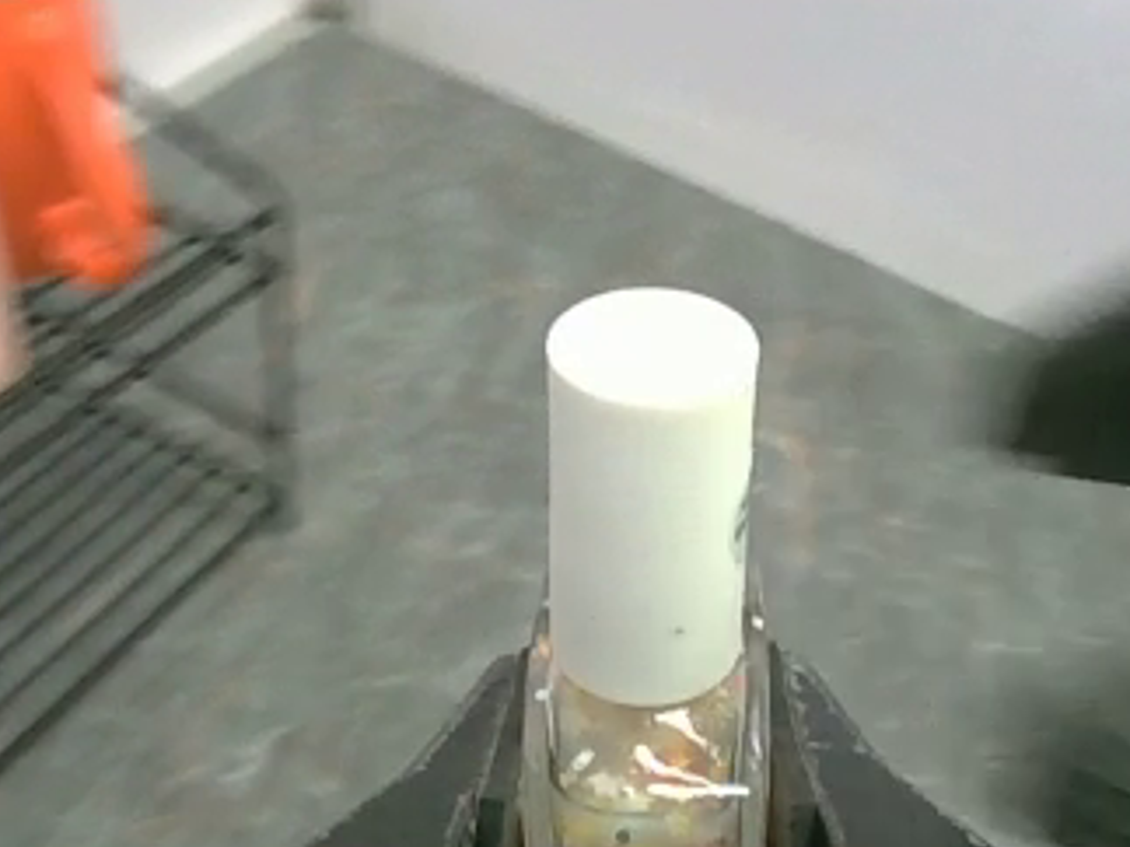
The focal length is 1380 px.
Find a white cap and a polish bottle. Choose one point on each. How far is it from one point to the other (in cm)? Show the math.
White cap: pixel (655, 369), depth: about 9.5 cm
Polish bottle: pixel (645, 666), depth: about 10.7 cm
Difference in the image plane: about 2.2 cm
Depth difference = 10.7 - 9.5 = 1.2 cm
Distance = sqrt(difference in the image plane^2 + depth difference^2) = sqrt(2.2^2 + 1.2^2) = 2.5 cm
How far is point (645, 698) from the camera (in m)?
0.11
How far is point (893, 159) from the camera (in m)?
0.82
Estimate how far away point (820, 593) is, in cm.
63.0
